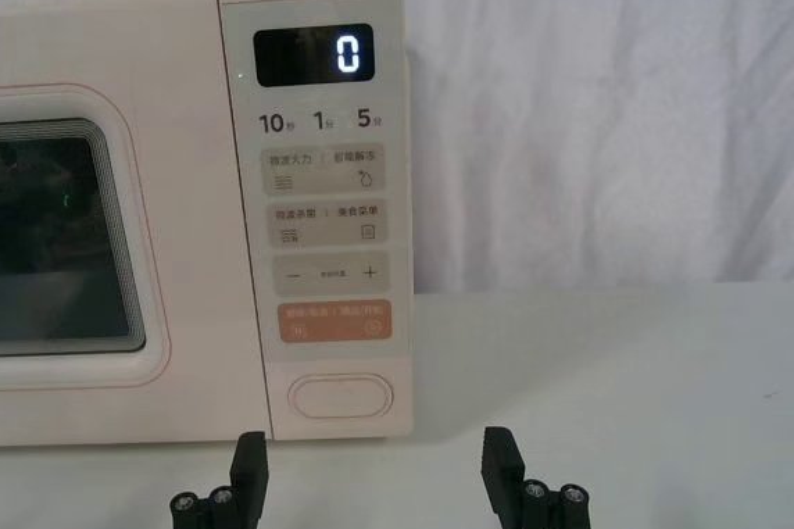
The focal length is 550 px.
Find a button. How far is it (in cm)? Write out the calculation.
Pixel: (324, 396)
Edges: (289, 397), (392, 397)
Apparent size = 392 − 289 = 103 px
Real size ≈ 5.7 cm
Depth = focal length × real size ÷ apparent size = 550 × 5.7 ÷ 103 = 30.4 cm
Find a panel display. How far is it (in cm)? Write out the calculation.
Pixel: (326, 53)
Edges: (256, 59), (374, 51)
Apparent size = √((374 − 256)² + (59 − 51)²) = 118 px
Real size ≈ 5.2 cm
Depth = focal length × real size ÷ apparent size = 550 × 5.2 ÷ 118 = 24.2 cm
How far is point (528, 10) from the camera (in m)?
0.520
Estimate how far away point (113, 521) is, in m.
0.278
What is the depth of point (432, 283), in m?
0.622
